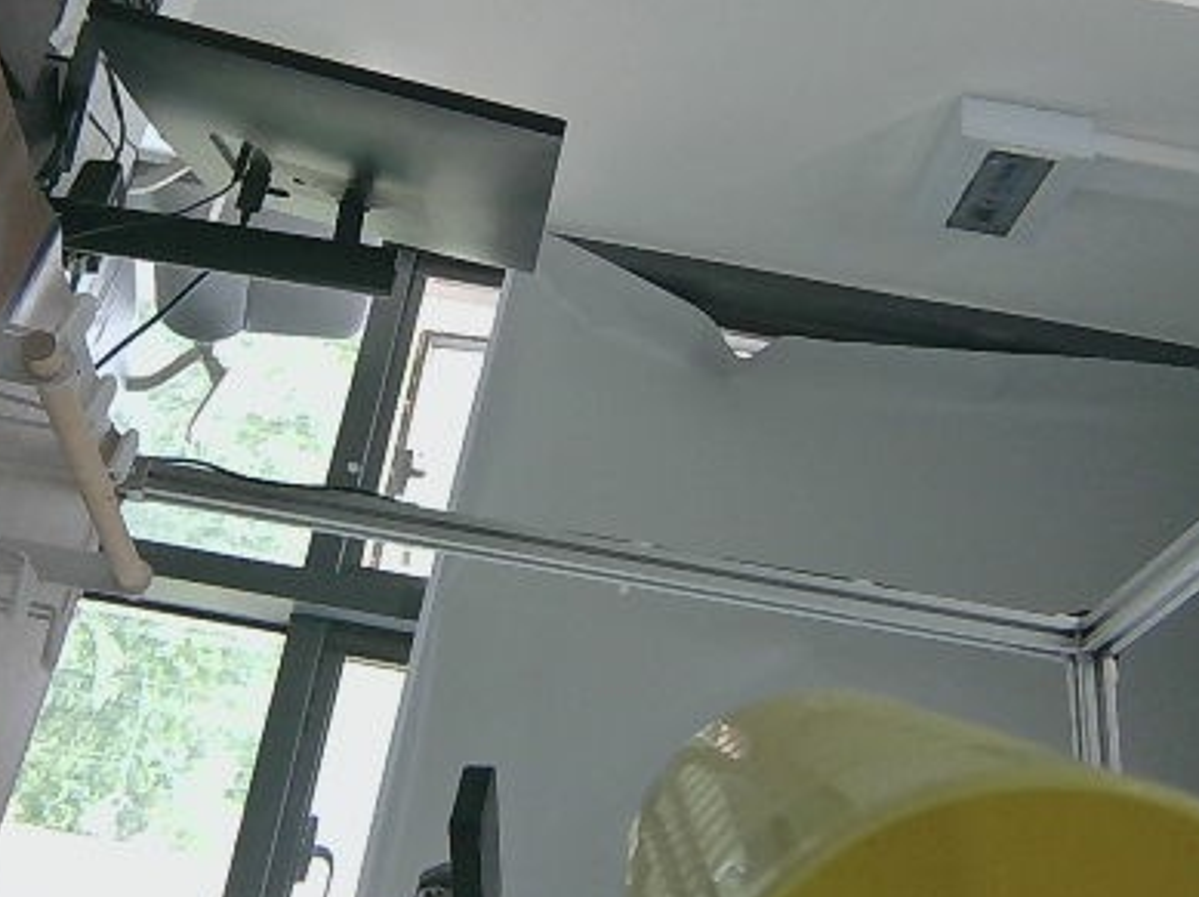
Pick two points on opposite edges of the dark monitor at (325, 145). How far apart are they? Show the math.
True size: about 31.6 cm
Opposite edges: (134, 96), (548, 204)
Size in pixels = sqrt((548 - 134)^2 + (204 - 96)^2) = 428 px
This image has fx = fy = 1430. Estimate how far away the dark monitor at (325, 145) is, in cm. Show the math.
Depth = focal length * true size / size in pixels = 1430 * 31.6 / 428 = 105.6 cm
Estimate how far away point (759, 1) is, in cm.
241.5
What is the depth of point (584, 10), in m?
2.489
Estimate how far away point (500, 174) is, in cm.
104.4
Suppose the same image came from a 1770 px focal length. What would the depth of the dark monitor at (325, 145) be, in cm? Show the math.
Depth = focal length * true size / size in pixels = 1770 * 31.6 / 428 = 130.7 cm
